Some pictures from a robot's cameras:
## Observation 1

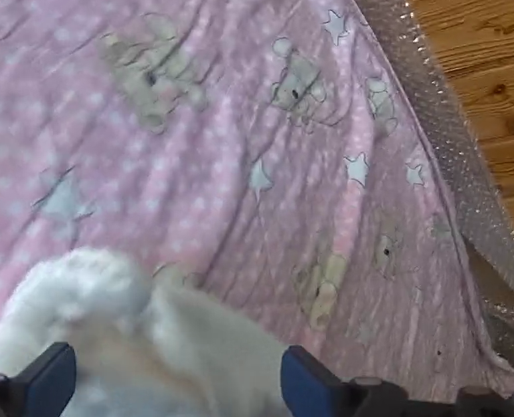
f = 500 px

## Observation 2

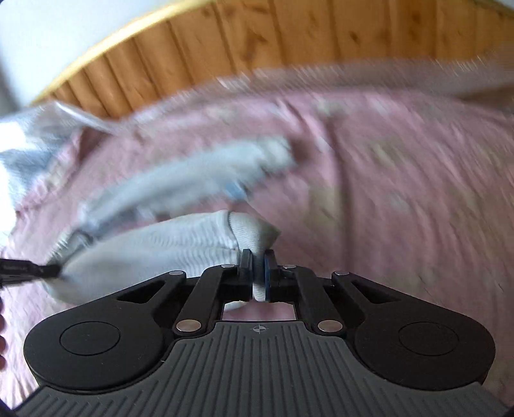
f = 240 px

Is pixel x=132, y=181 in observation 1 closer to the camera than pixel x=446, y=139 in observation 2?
Yes
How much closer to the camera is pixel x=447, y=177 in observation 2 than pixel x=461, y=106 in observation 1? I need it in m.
0.250 meters
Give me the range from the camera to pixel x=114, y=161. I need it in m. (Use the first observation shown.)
Approx. 0.212 meters
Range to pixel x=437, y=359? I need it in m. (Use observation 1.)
Approx. 0.504 meters
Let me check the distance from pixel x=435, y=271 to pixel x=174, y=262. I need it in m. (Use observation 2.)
Approx. 0.222 meters
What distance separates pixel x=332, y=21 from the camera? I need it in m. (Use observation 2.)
Approx. 0.255 meters
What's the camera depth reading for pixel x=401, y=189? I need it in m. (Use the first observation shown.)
Approx. 0.456 meters
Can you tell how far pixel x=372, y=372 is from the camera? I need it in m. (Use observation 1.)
Approx. 0.376 meters
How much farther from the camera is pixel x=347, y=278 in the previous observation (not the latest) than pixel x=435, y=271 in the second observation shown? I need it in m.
0.187 meters
